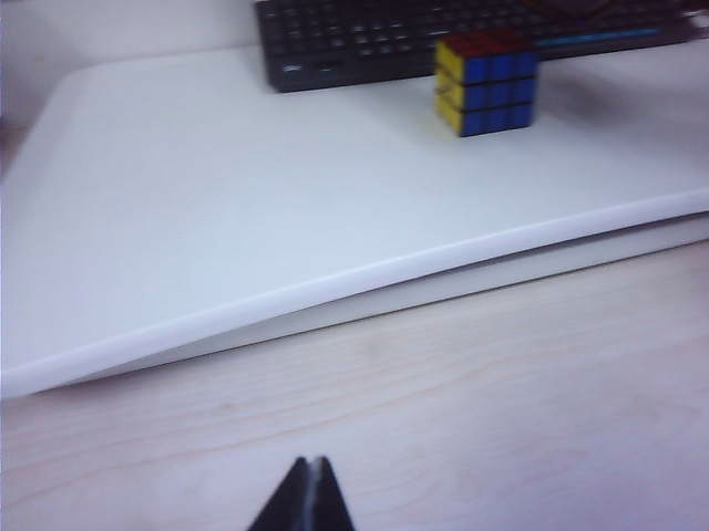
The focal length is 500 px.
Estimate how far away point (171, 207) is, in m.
0.300
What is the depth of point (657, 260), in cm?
32.2
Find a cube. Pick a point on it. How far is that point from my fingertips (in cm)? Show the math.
Where the fingertips would meet: at (314, 468), depth ≈ 9.5 cm
Cube: at (485, 69), depth ≈ 33.2 cm
Ahead = object depth - fingertip depth = 33.2 - 9.5 = 23.7 cm
Right of the fingertips ≈ 8.9 cm
Down from the fingertips ≈ -16.8 cm
Straight-line distance = √(ahead² + right² + down²) = √(23.7² + 8.9² + (-16.8)²) = 30.4 cm
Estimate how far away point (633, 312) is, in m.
0.288
